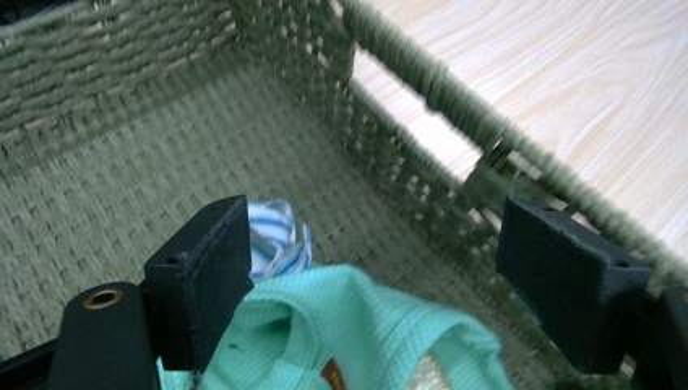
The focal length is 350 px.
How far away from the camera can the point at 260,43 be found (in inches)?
10.62

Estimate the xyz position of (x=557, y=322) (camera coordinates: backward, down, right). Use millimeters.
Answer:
(-77, 28, 47)

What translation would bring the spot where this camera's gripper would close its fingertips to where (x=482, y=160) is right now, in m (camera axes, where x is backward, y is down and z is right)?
(-0.021, -0.021, 0.043)

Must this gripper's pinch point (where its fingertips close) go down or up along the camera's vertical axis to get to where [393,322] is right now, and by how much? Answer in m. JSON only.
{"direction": "down", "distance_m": 0.048}

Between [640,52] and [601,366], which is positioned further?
[640,52]

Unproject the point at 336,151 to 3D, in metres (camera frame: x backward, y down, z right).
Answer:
(-0.250, -0.031, -0.005)

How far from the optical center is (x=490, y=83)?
290mm

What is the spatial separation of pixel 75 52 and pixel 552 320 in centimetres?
29.9

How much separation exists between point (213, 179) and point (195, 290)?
0.181 meters

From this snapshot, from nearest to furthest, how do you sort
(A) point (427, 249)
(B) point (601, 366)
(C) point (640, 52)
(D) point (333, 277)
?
(B) point (601, 366) < (D) point (333, 277) < (A) point (427, 249) < (C) point (640, 52)

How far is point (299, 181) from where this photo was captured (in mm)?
238

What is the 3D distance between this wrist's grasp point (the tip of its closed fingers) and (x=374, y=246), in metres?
0.109

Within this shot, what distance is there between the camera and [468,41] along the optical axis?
31.3cm

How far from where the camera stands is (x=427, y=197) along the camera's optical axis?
0.190m

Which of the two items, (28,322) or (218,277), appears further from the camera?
(28,322)

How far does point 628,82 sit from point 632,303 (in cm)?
32.0

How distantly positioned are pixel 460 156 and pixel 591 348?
0.653 feet

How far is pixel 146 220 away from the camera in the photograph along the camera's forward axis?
0.222m

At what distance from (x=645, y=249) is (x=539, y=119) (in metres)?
0.199

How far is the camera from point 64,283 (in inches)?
7.97

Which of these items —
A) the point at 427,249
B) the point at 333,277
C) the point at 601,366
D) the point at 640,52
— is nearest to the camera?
the point at 601,366

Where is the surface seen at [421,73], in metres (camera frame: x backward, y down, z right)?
(-0.135, -0.047, 0.030)

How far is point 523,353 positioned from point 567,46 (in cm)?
27.3

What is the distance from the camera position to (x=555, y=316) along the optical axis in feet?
0.257

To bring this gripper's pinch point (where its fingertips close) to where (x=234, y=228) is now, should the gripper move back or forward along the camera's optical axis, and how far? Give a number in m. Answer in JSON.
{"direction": "back", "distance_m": 0.027}

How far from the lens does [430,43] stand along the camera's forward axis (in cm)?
31.0

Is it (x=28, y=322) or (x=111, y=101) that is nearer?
(x=28, y=322)
